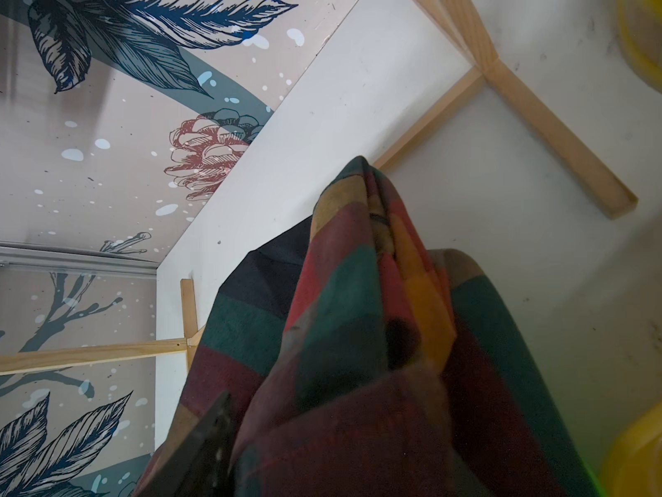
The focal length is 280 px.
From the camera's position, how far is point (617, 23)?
0.621ft

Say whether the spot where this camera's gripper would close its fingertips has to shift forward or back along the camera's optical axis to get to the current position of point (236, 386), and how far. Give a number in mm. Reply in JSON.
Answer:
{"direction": "forward", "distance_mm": 70}

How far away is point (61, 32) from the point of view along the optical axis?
33.7 centimetres

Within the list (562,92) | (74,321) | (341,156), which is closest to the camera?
(562,92)

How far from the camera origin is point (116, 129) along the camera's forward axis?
46.2 centimetres

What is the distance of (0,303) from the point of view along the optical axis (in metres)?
0.575

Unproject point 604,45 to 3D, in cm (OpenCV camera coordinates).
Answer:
(17.6, -12.3, 19.4)

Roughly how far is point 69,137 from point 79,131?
2.5cm

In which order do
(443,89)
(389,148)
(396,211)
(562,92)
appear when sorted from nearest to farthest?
(396,211)
(562,92)
(443,89)
(389,148)

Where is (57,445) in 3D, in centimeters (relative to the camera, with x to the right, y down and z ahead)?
(-59.2, 39.7, 56.0)

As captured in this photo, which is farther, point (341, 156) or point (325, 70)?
point (325, 70)

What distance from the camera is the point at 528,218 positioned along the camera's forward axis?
0.684ft

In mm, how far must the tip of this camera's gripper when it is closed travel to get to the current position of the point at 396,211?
103

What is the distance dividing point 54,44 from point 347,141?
417 mm

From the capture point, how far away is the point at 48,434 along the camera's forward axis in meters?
0.556

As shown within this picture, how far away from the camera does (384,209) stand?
160 millimetres

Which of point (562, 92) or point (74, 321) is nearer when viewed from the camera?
point (562, 92)

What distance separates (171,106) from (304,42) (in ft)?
0.803

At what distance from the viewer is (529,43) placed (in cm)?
22.3

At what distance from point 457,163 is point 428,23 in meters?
0.147

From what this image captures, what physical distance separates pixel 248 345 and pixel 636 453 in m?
0.184

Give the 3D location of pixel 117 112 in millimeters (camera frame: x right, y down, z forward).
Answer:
(-361, -214, 439)

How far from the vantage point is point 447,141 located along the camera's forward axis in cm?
25.4

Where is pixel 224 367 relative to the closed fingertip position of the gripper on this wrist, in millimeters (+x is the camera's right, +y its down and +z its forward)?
(-62, 21, 78)

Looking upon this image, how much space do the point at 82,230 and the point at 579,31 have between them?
900 millimetres

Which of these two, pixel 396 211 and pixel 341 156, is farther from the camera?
pixel 341 156

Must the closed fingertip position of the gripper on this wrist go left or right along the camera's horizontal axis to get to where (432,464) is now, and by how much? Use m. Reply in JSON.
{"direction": "right", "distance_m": 0.027}
